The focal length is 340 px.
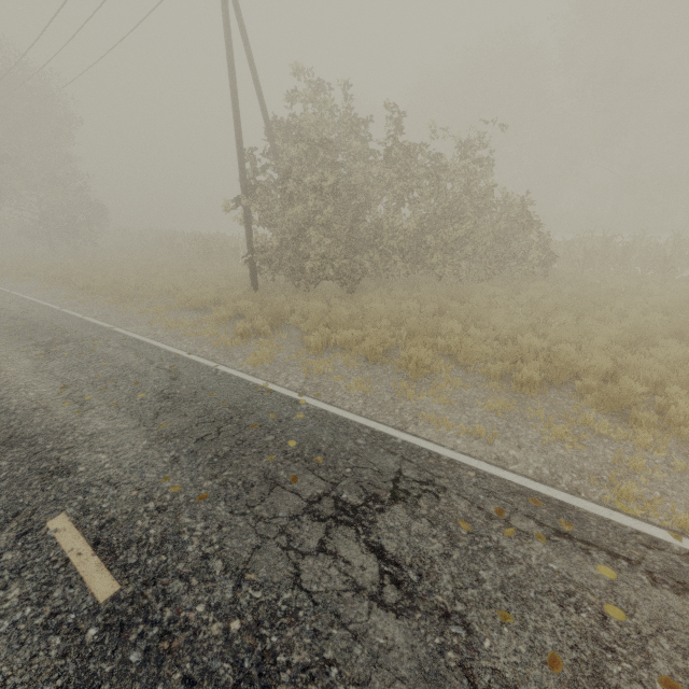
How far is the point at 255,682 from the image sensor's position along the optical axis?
2549mm

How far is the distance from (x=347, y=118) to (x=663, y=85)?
24.4m

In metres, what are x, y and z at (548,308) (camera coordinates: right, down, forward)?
(5.92, -1.05, 10.00)

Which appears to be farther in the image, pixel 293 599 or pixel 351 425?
pixel 351 425

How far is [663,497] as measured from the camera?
4188 millimetres

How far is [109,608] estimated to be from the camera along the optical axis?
3064mm

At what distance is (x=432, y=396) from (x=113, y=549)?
5.15 meters

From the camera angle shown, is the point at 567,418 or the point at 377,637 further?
the point at 567,418

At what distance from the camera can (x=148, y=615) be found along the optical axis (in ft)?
9.84

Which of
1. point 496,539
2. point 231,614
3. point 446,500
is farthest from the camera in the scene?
point 446,500

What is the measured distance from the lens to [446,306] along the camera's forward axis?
1062 cm

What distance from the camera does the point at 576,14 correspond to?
26703 millimetres

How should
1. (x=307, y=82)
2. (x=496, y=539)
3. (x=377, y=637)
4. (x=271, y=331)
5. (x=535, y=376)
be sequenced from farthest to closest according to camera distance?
(x=307, y=82), (x=271, y=331), (x=535, y=376), (x=496, y=539), (x=377, y=637)

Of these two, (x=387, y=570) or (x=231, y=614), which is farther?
(x=387, y=570)

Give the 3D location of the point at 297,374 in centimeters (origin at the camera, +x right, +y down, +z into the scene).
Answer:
(-104, 66, 764)

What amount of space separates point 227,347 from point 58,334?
5526 mm

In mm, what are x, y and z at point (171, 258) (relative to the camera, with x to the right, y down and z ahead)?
(-11669, -5780, 23266)

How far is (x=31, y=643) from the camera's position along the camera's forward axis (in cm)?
285

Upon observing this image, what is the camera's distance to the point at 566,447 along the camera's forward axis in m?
5.04

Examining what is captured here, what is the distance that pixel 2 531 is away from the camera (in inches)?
153
